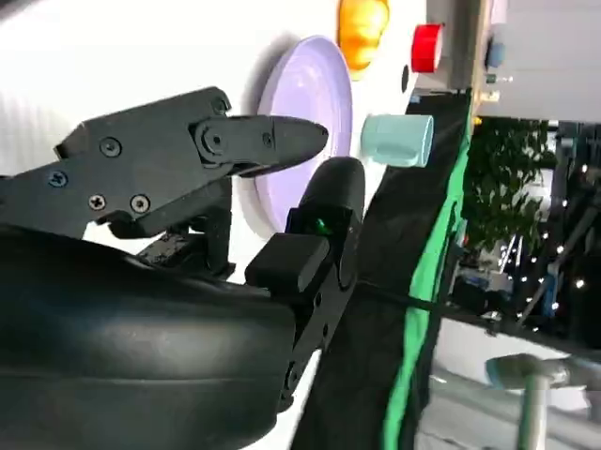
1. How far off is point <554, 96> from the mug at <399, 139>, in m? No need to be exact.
2.2 m.
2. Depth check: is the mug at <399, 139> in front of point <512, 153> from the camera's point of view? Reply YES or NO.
YES.
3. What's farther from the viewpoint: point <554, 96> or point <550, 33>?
Point <554, 96>.
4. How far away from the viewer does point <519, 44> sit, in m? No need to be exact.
2.0 m.
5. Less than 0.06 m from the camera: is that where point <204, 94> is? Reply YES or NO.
NO.
